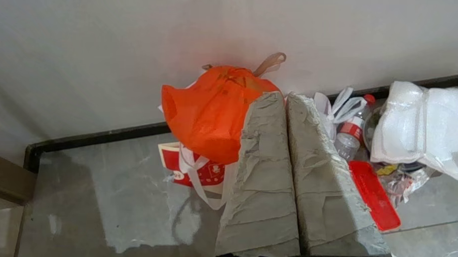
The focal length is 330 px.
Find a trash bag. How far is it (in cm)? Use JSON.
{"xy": [204, 107], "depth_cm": 58.8}
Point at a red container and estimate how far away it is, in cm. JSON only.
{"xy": [385, 216], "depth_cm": 73.0}
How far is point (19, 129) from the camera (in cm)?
81.3
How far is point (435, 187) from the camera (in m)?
0.800
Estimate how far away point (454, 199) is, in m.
0.782
